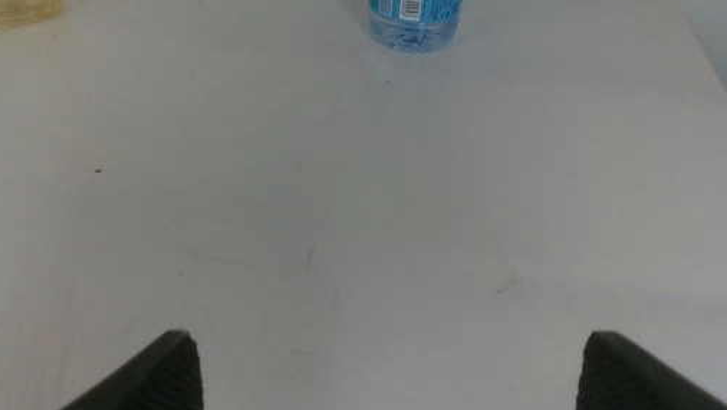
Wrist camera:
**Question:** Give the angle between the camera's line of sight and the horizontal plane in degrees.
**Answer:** 42°

